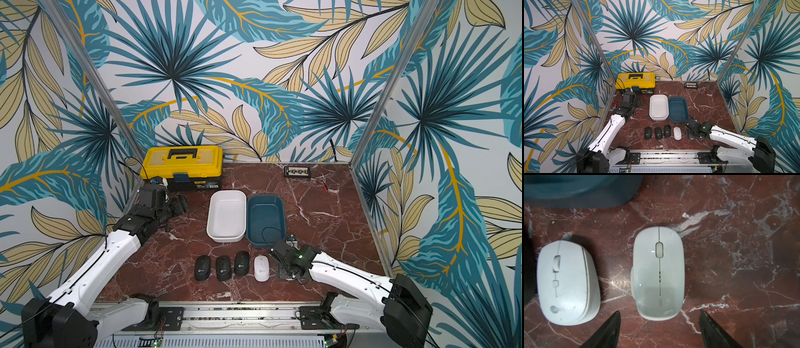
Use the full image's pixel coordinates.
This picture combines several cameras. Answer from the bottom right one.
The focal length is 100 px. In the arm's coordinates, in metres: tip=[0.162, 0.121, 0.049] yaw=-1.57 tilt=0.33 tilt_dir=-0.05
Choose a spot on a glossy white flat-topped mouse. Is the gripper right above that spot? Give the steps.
Glossy white flat-topped mouse: at (659, 272)
Going straight down, the gripper lands at: (660, 311)
Gap right in the image ≈ -0.002 m
Gap up in the image ≈ 0.038 m
Image right, in the arm's axes = (cos(yaw), sin(yaw)) = (cos(-1.57), sin(-1.57)) = (0.001, -1.000)
Image up, in the arm's axes = (-sin(yaw), cos(yaw)) = (1.000, 0.001)
Move = gap right × image right + gap up × image up = -0.002 × (0.001, -1.000) + 0.038 × (1.000, 0.001) = (0.038, 0.002) m
Target = tip + move = (0.162, 0.121) + (0.038, 0.002) = (0.200, 0.123) m
Distance to move = √(0.038² + 0.002²) = 0.038 m
Lined up (within 0.02 m)? 0.038 ≥ 0.02, so no
